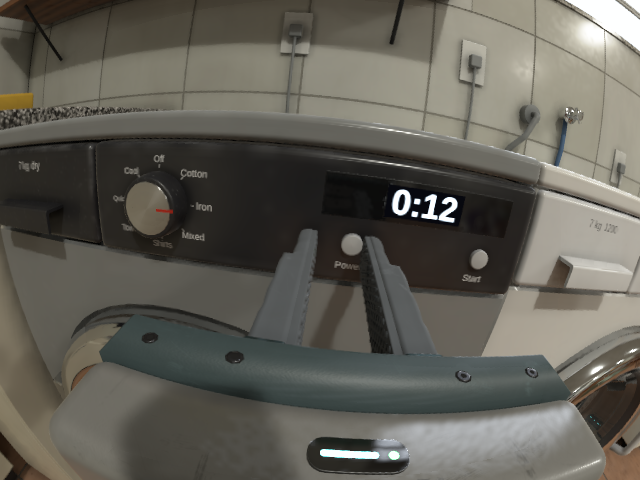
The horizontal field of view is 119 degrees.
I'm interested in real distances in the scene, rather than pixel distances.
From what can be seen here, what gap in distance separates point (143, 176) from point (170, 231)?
0.047 m

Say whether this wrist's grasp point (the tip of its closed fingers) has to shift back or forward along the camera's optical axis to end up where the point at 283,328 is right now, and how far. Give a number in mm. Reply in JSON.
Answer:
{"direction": "back", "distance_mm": 109}

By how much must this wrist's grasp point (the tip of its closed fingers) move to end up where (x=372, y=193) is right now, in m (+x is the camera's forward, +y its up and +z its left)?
(0.005, 0.039, -0.024)

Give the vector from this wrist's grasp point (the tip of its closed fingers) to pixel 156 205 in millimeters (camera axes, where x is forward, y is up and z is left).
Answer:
(-5, 32, 133)

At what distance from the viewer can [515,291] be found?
26.2cm

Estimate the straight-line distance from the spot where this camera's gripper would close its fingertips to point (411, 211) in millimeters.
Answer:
61

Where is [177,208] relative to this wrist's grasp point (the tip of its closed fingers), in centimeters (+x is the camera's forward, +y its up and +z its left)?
(0.0, 3.0, 11.8)

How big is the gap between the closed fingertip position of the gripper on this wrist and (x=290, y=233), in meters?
0.041

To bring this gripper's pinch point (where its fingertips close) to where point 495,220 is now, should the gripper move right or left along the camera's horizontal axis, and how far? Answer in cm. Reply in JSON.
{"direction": "right", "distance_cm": 12.5}

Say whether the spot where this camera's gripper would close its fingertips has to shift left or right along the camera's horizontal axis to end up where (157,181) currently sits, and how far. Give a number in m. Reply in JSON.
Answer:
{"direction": "left", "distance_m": 0.130}

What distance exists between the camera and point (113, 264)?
25.1 cm

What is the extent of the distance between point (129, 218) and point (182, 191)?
1.93 inches

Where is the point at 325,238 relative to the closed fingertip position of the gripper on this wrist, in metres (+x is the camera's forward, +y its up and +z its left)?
(0.019, 0.008, 0.009)

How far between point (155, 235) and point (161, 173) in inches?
1.87

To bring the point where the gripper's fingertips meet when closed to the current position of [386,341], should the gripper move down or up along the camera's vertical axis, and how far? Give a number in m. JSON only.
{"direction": "down", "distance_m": 0.030}

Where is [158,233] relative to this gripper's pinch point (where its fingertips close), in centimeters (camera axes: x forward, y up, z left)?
(0.3, 1.1, 13.5)

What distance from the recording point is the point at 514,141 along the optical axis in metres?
0.699

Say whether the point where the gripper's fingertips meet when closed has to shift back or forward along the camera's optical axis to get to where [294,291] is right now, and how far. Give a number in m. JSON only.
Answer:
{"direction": "back", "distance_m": 0.085}

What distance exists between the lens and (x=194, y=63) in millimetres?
701

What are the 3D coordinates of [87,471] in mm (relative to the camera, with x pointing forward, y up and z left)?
(36, -46, 46)
